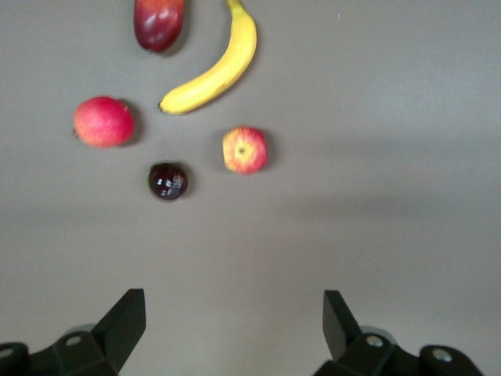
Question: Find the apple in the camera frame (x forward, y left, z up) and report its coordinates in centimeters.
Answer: [42.4, 1.2, 5.8]

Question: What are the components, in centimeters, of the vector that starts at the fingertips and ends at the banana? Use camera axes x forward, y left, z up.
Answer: [26.2, 4.0, 23.4]

